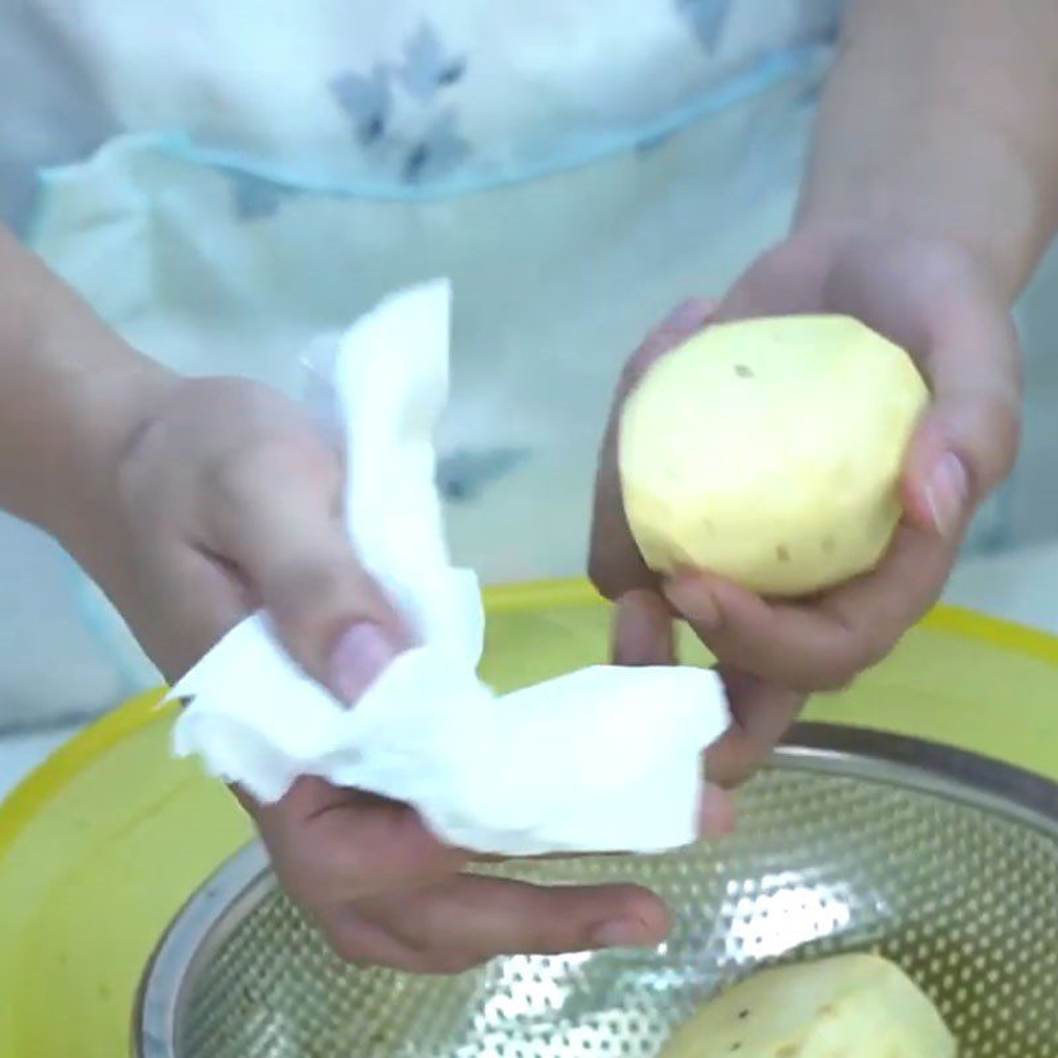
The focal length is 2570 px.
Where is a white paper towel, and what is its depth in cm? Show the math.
Location: (437, 689)
Opposite edges: (333, 364), (583, 848)
Size in the image = √((583 − 333)² + (848 − 364)²) = 545 px
True size ≈ 12.4 cm
Distance from the camera = focal length × true size ÷ size in the image = 2570 × 12.4 ÷ 545 = 58.5 cm
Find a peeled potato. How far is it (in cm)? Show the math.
Location: (770, 451)
Opposite edges: (630, 520), (921, 380)
Size in the image = √((921 − 630)² + (520 − 380)²) = 323 px
True size ≈ 8.3 cm
Distance from the camera = focal length × true size ÷ size in the image = 2570 × 8.3 ÷ 323 = 66.0 cm
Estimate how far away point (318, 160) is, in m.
0.849
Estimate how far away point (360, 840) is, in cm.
60.5
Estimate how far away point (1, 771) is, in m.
0.875
